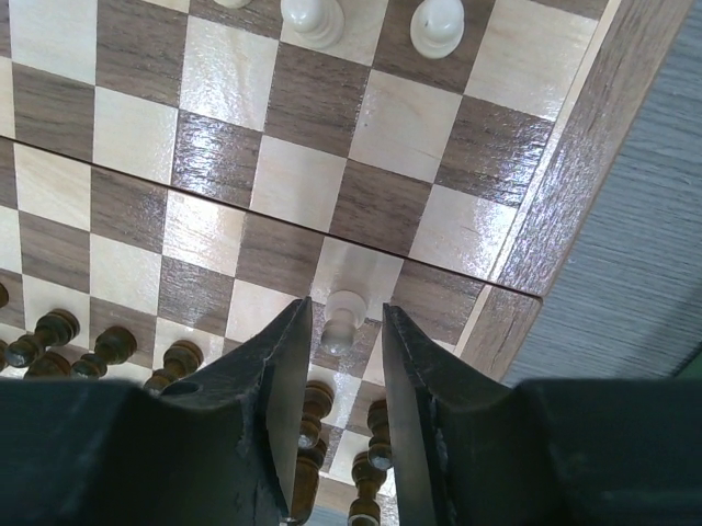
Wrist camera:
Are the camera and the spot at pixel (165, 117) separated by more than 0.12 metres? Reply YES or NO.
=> YES
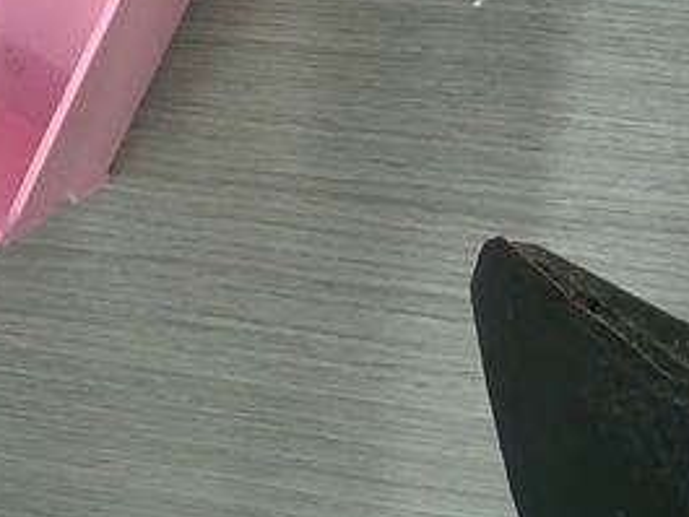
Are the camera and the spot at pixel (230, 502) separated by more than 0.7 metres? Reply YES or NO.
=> NO
